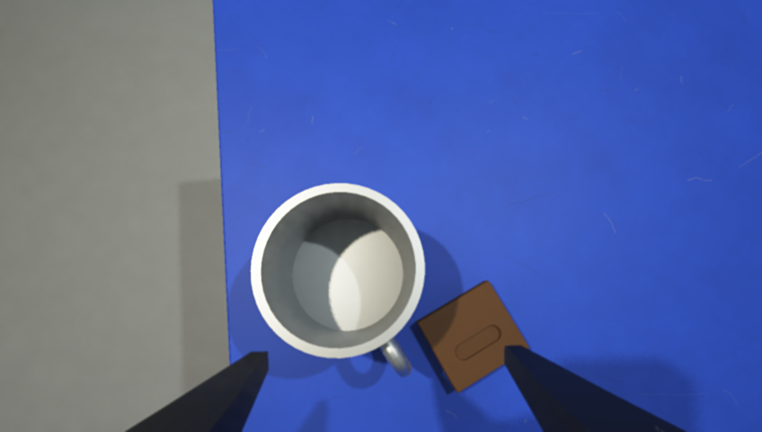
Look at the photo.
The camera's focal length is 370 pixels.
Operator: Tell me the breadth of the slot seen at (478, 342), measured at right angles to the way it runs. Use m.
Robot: 0.012
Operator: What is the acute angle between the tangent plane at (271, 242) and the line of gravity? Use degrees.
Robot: 1
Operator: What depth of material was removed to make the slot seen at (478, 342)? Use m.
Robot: 0.003
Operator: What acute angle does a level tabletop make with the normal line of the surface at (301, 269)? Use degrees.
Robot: 90
